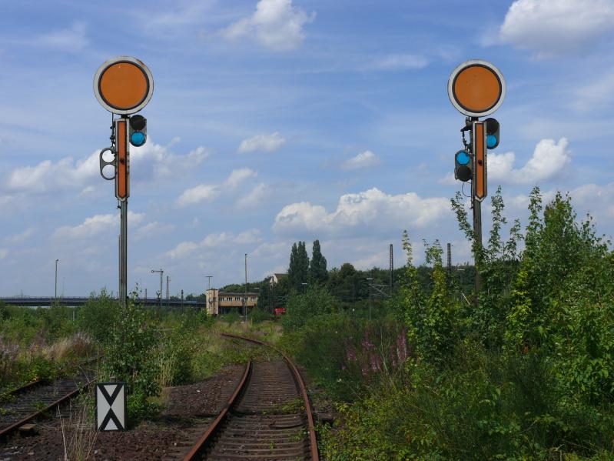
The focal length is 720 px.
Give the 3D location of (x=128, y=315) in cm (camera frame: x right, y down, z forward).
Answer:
(-317, 151, 1276)

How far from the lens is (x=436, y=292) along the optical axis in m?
11.0

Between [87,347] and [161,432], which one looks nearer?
[161,432]

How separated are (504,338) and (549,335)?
938 mm

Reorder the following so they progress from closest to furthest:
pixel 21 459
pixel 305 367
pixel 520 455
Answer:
1. pixel 520 455
2. pixel 21 459
3. pixel 305 367

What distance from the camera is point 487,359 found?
29.7ft

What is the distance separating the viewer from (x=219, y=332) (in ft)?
156

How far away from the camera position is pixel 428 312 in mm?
11024

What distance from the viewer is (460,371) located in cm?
1006

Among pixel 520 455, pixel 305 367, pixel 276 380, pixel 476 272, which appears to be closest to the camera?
pixel 520 455

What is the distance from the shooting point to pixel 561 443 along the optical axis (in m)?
7.05

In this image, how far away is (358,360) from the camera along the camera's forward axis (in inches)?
543

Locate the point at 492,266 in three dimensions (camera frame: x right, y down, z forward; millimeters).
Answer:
(2858, 555, 11009)

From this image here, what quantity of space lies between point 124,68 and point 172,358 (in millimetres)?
8530

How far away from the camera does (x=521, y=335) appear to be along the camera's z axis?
10.3m

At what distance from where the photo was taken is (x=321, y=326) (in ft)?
81.3

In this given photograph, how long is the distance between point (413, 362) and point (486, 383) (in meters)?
3.19

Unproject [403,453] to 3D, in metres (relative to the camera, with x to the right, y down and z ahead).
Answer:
(1.09, 2.50, 8.04)

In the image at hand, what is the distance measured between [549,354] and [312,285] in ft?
115

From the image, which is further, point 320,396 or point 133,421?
point 320,396

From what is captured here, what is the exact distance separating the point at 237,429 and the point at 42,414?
3999 millimetres

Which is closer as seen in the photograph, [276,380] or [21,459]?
[21,459]

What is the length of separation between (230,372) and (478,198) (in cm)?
1403
